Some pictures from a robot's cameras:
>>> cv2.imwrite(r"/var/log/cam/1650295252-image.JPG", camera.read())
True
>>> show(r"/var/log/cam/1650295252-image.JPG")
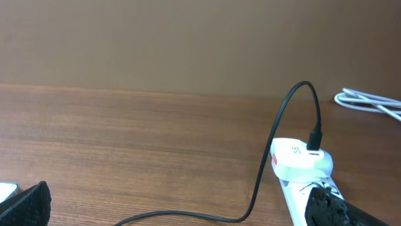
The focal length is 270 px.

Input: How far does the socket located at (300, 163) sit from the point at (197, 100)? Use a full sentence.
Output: In the real scene, the point at (197, 100) and the socket located at (300, 163) are separated by 12.1 in, point to point.
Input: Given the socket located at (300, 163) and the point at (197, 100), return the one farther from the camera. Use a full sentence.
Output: Of the two, the socket located at (300, 163) and the point at (197, 100), the farther is the point at (197, 100).
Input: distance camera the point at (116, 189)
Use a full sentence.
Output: The camera is separated from the point at (116, 189) by 13.8 in.
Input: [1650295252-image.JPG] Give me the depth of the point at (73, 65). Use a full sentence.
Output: The camera sees the point at (73, 65) at a depth of 24.1 in.
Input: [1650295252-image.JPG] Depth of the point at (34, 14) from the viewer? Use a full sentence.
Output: The point at (34, 14) appears at a camera distance of 21.9 in.
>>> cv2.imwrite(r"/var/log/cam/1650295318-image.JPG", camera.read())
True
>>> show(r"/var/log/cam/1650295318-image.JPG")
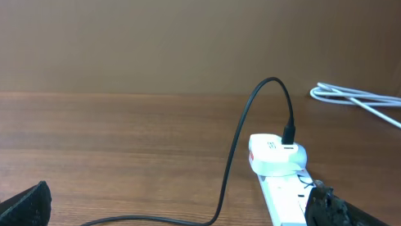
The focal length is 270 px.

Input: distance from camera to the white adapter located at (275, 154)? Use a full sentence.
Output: Looking through the camera, the white adapter located at (275, 154) is about 13.8 in away.
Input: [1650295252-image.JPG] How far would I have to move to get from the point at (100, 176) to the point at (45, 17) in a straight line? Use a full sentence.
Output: The actual distance between the point at (100, 176) and the point at (45, 17) is close to 16.3 in.
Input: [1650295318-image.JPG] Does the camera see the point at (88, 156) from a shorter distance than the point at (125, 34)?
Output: Yep
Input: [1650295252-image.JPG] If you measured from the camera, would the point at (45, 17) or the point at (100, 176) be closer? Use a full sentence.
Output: Of the point at (45, 17) and the point at (100, 176), the one in front from the camera's view is the point at (100, 176).
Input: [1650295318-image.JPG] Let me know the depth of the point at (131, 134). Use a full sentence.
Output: Measured from the camera, the point at (131, 134) is 18.7 in away.
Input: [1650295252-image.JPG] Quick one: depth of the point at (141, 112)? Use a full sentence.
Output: The z-distance from the camera to the point at (141, 112) is 21.3 in.
